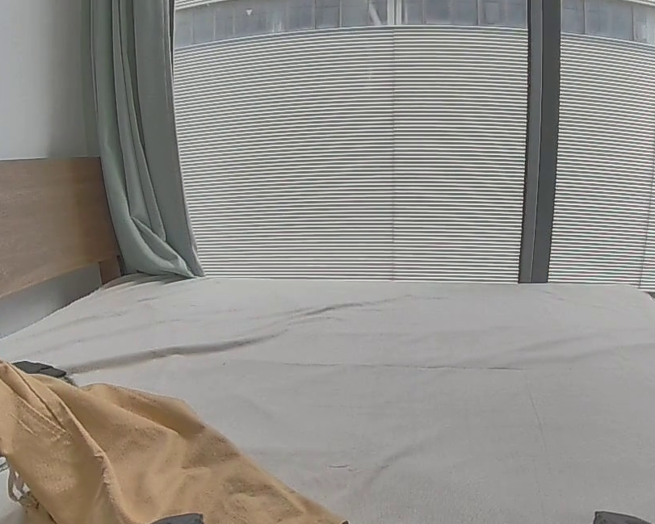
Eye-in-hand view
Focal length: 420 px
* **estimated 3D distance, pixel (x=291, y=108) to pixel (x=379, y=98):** 32.1 cm
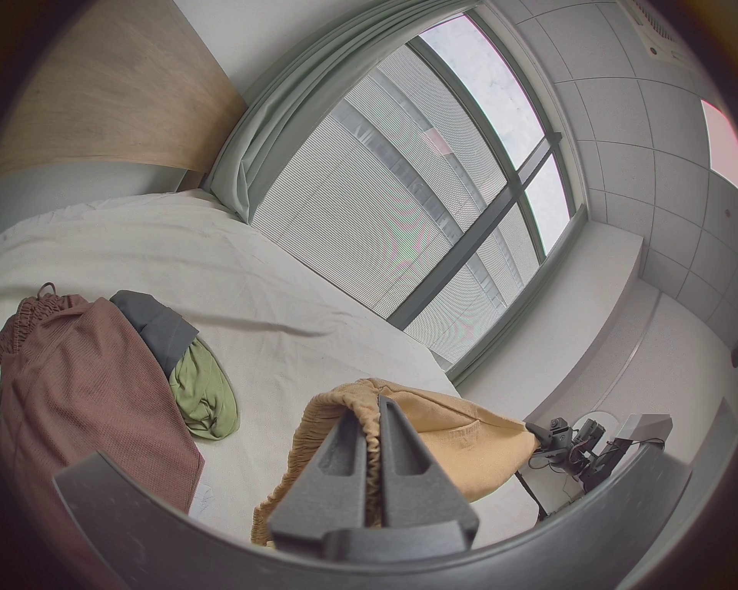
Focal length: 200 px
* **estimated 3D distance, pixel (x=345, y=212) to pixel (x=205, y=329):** 101.7 cm
